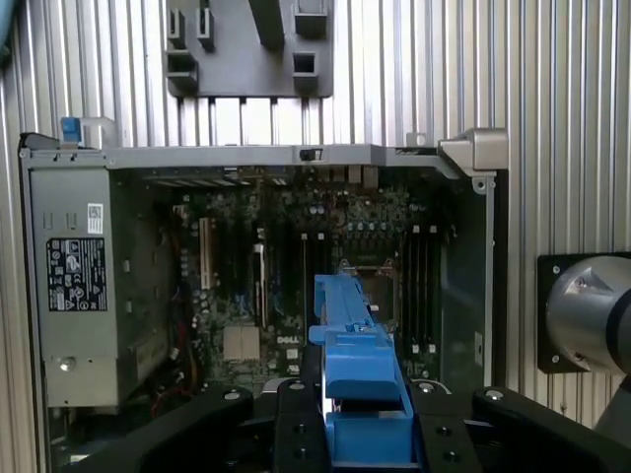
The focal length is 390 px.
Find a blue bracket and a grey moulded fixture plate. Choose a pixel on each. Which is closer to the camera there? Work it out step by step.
Blue bracket: pixel (362, 370), depth: about 11.2 cm
Grey moulded fixture plate: pixel (233, 48), depth: about 48.2 cm
Comparison: 11.2 < 48.2
Closer: blue bracket
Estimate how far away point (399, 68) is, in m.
0.497
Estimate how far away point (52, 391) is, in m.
0.339
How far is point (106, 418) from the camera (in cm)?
40.8
